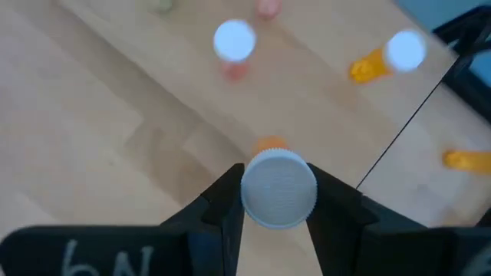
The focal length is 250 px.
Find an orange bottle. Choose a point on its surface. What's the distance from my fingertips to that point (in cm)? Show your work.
Where the fingertips would meet: at (267, 179), depth ≈ 10.9 cm
Orange bottle: at (464, 160), depth ≈ 25.5 cm
Forward = object depth - fingertip depth = 25.5 - 10.9 = 14.6 cm
Right of the fingertips ≈ 22.0 cm
Down from the fingertips ≈ 0.6 cm
Distance = √(forward² + right² + down²) = √(14.6² + 22.0² + 0.6²) = 26.4 cm
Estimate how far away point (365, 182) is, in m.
0.267
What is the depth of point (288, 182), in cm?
8.2
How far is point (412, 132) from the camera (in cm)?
27.1
